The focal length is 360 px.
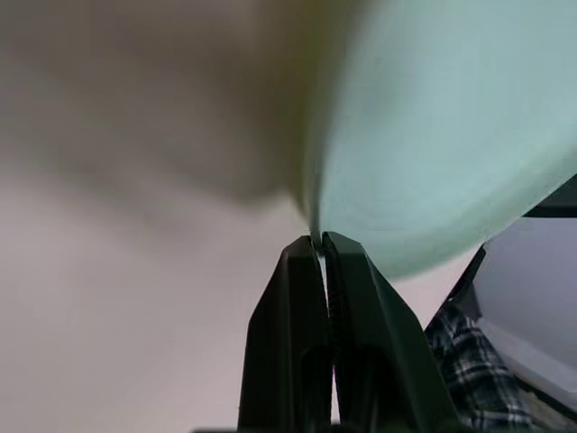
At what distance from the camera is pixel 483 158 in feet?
0.53

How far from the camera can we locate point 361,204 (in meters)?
0.13

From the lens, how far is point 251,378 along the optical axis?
0.06 metres

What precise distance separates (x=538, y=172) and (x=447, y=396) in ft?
0.55

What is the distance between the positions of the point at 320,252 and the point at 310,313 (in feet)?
0.12

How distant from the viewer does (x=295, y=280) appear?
0.08 meters

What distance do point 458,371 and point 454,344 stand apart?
6.4cm

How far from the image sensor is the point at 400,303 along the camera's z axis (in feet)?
0.24

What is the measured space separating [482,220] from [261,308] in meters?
0.15

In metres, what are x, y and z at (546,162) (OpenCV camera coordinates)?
(0.133, -0.027, 0.179)

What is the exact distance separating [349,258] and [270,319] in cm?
2.3

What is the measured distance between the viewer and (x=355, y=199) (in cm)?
13.0

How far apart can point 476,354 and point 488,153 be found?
892 millimetres

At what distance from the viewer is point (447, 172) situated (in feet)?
0.51

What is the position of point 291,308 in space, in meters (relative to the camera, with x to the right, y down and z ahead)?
(0.001, 0.018, 0.069)

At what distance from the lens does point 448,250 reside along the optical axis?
0.589ft

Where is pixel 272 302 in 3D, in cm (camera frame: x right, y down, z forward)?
(-0.2, 1.7, 7.2)

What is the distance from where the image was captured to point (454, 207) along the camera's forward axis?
0.17 m
